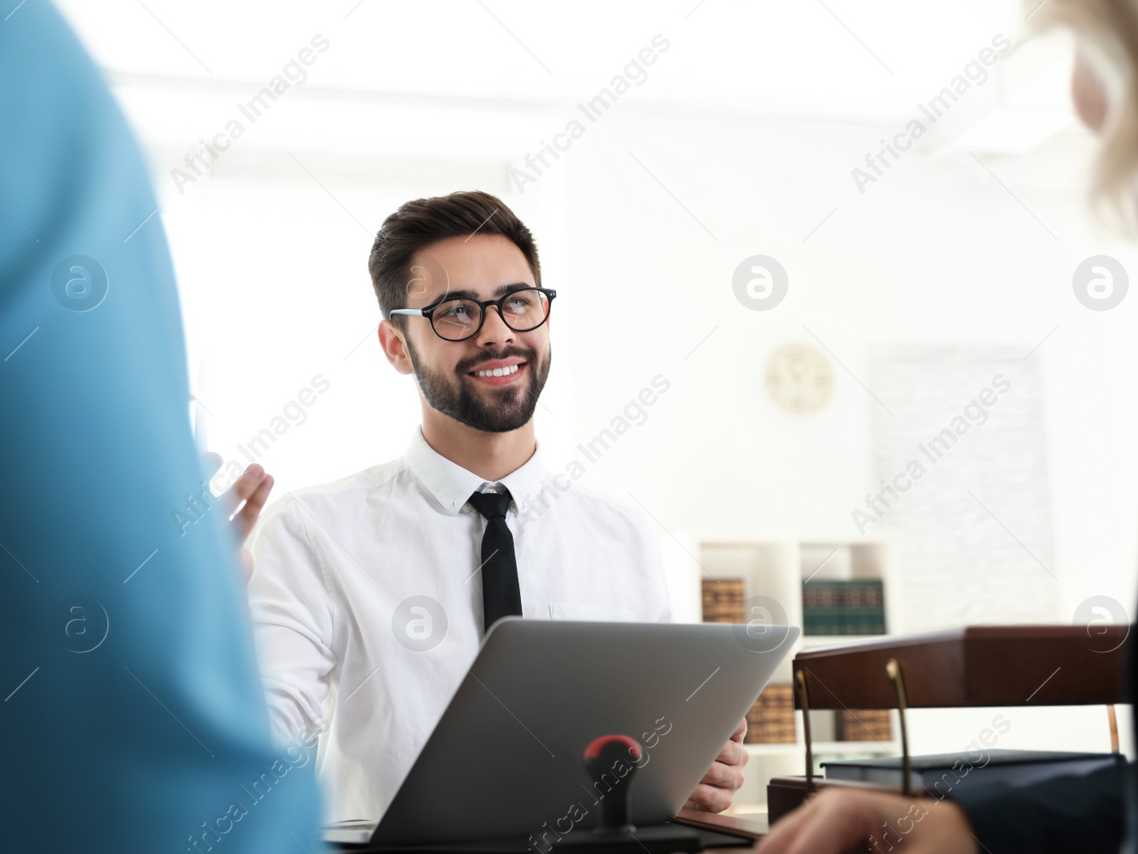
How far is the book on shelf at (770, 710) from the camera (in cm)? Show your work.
Opposite edges: (771, 683), (771, 744)
True size: about 24.3 cm
Size in pixels = 744 - 683 = 61 px
Focal length: about 1080 px
Depth = focal length * true size / size in pixels = 1080 * 24.3 / 61 = 430.2 cm
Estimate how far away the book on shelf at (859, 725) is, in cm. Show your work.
Opposite edges: (835, 725), (891, 725)
True size: about 23.1 cm
Size in pixels = 891 - 835 = 56 px
Depth = focal length * true size / size in pixels = 1080 * 23.1 / 56 = 445.5 cm
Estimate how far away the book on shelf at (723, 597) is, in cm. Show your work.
Opposite edges: (723, 578), (723, 622)
True size: about 17.9 cm
Size in pixels = 622 - 578 = 44 px
Depth = focal length * true size / size in pixels = 1080 * 17.9 / 44 = 439.4 cm
